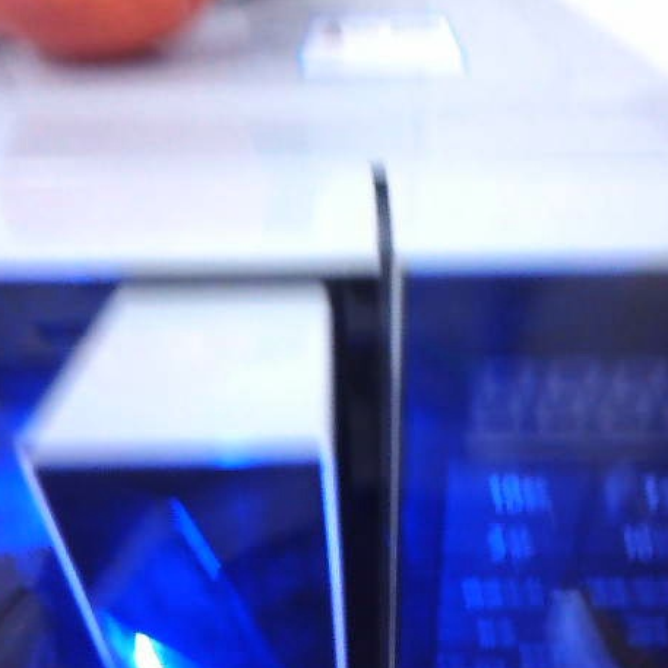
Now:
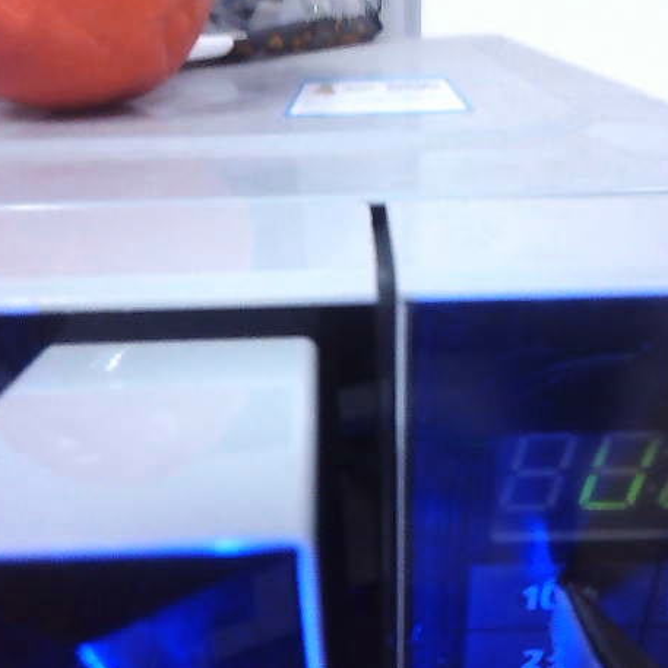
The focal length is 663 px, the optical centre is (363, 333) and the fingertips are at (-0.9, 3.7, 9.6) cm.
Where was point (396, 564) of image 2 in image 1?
[391, 467]
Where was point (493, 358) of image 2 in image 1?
[468, 310]
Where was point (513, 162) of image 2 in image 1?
[497, 121]
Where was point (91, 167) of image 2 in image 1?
[122, 122]
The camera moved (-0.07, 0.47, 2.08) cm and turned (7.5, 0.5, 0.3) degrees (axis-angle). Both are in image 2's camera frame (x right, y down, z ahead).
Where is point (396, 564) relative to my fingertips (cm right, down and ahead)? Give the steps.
Match in image 1: (391, 467)
Lens distortion: small
Corrected for the turn = (391, 467) rotated by (-7.5, -0.5, -0.3) degrees = (387, 560)
Disparity in x = 387 - 396 = -9 px, too small to triangulate
Depth by eye ≈ 9.5 cm
Right of the camera = (x - centre x) × depth / focal length = (396 - 363) × 9.5 / 663 = 0.5 cm
Down from the camera = (y - centre y) × depth / focal length = (564 - 333) × 9.5 / 663 = 3.3 cm
From the fingertips = (right, down, depth) - fingertips = (0.5, 3.3, 9.5) - (-0.9, 3.7, 9.6) = (1.4, -0.4, -0.1) cm
Between the fingers? yes
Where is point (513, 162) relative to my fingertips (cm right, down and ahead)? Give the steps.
Match in image 1: (497, 121)
Lens distortion: small
Corrected for the turn = (497, 121) rotated by (-7.5, -0.5, -0.3) degrees = (486, 213)
Disparity in y = 213 - 162 = 51 px
Pixels from centre = 213 - 333 = -120 px
Depth = (focal length × move down - pixels from centre × move ahead) / disparity = (663 × 0.47 - (-120) × 2.08) / 51 = (311.61 - (-249.6)) / 51 = 561.21 / 51 = 11.0 cm
Right of the camera = (x - centre x) × depth / focal length = (513 - 363) × 11.0 / 663 = 2.5 cm
Down from the camera = (y - centre y) × depth / focal length = (162 - 333) × 11.0 / 663 = -2.8 cm
From the fingertips = (right, down, depth) - fingertips = (2.5, -2.8, 11.0) - (-0.9, 3.7, 9.6) = (3.4, -6.5, 1.4) cm
Between the fingers? no
